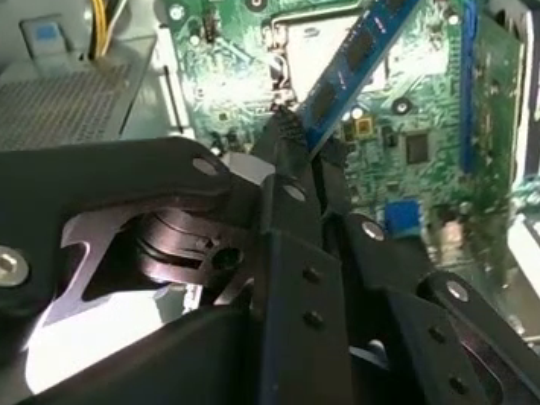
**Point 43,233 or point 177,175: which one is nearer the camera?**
point 43,233

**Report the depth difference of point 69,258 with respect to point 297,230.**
-2.1 cm

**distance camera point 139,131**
26.5 cm

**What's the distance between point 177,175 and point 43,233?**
3.2 cm

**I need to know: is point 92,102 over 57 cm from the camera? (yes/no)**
no

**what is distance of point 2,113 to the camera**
27.5 cm

